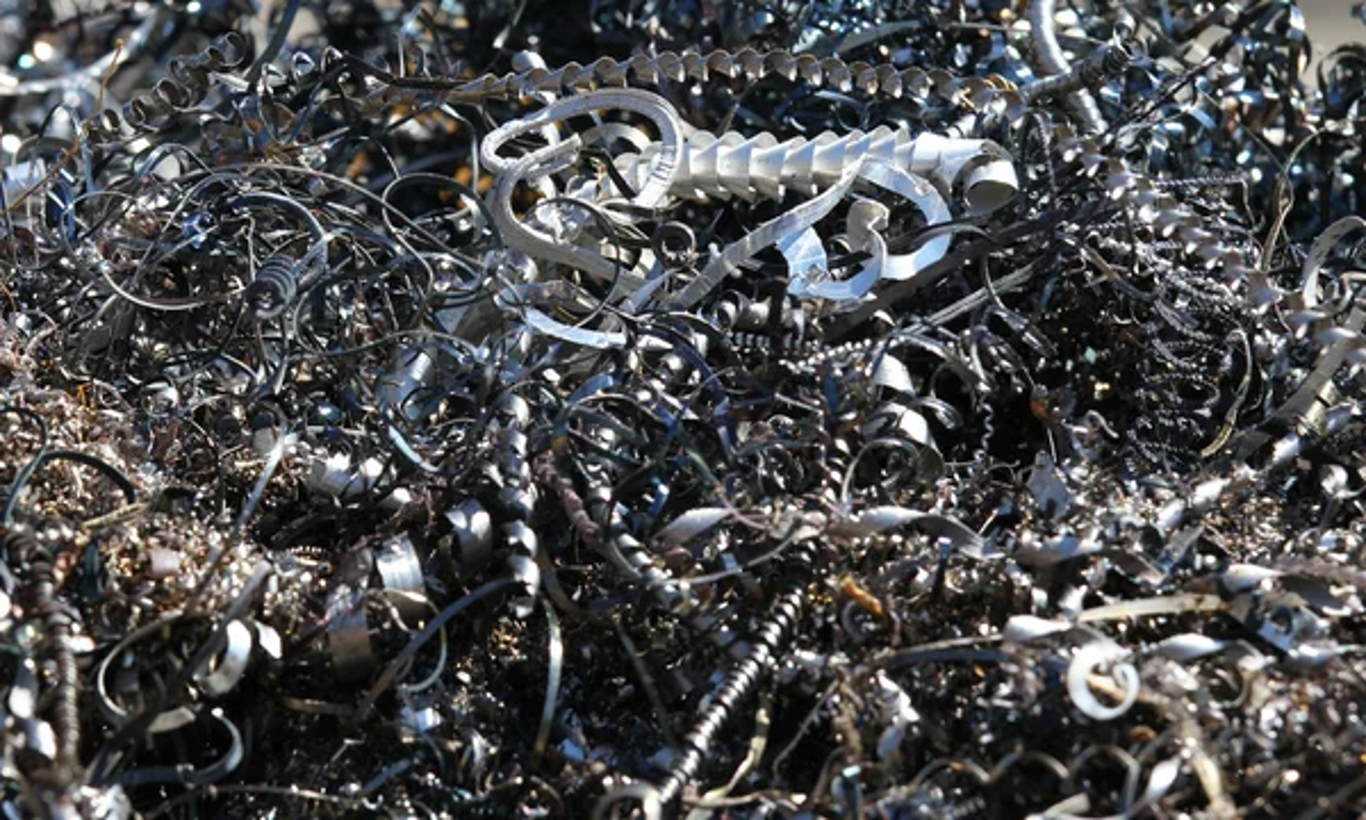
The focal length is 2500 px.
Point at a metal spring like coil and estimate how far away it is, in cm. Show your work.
Pixel: (827, 165)
Edge pixels: (622, 165), (1009, 165)
Size in the image = 1009 - 622 = 387 px
True size ≈ 14.5 cm
Distance = focal length * true size / size in the image = 2500 * 14.5 / 387 = 93.7 cm
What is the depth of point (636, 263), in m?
0.929
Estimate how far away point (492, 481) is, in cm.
80.9
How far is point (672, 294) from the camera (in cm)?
90.1
